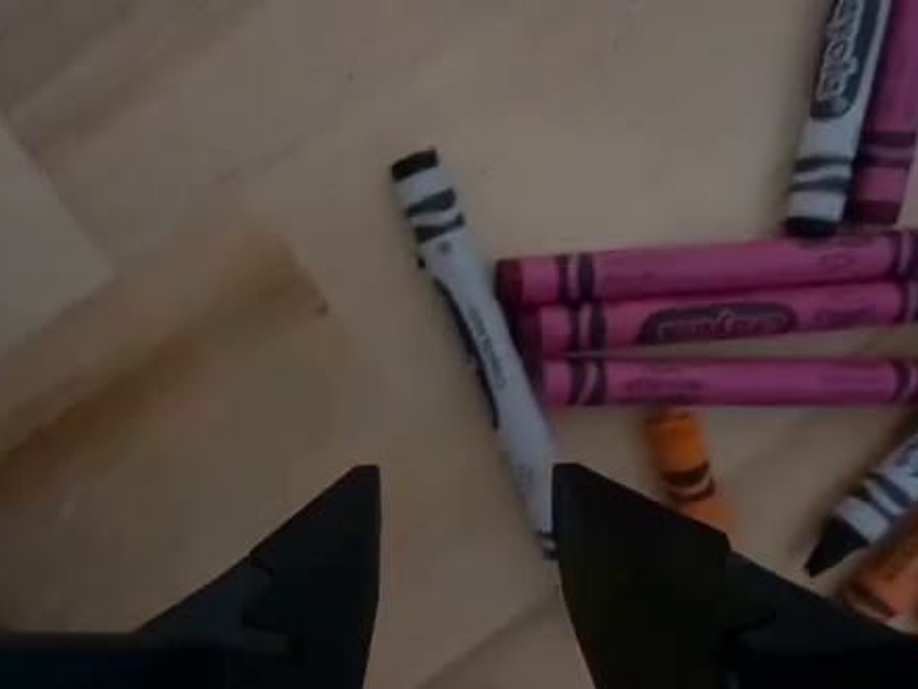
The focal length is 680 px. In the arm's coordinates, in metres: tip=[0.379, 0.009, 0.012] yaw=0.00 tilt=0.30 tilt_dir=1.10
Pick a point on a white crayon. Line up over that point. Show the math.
White crayon: pixel (476, 324)
Spot straight below the gripper: (461, 482)
Error right in the image ≈ 0.002 m
Error up in the image ≈ 0.029 m
Image right, in the arm's axes = (cos(yaw), sin(yaw)) = (cos(0.00), sin(0.00)) = (1.000, 0.000)
Image up, in the arm's axes = (-sin(yaw), cos(yaw)) = (0.000, 1.000)
Move = error right · image right + error up · image up = 0.002 · (1.000, 0.000) + 0.029 · (0.000, 1.000) = (0.002, 0.029) m
Goal = tip + move = (0.379, 0.009) + (0.002, 0.029) = (0.381, 0.038) m
Distance to move = √(0.002² + 0.029²) = 0.029 m
Already lined up (within 0.02 m)? 0.029 ≥ 0.02, so no
